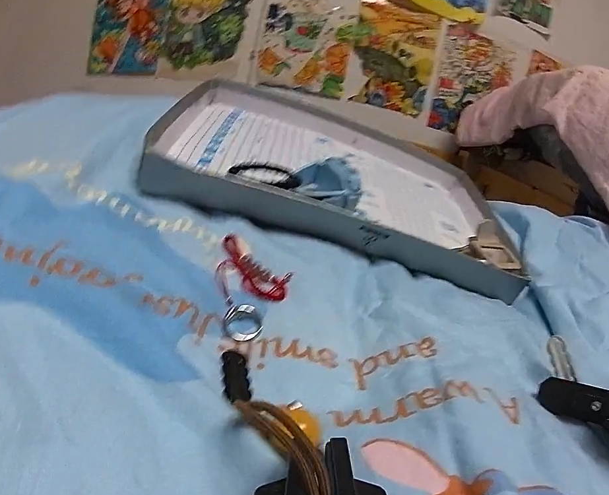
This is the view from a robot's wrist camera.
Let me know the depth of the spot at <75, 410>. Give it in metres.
0.107 metres
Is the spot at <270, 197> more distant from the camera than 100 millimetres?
yes
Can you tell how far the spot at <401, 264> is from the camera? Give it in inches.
12.8 inches
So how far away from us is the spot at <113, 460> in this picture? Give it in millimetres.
99 millimetres
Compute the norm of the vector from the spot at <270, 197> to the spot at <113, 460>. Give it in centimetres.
21.8 centimetres
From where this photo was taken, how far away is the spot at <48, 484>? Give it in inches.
3.2 inches
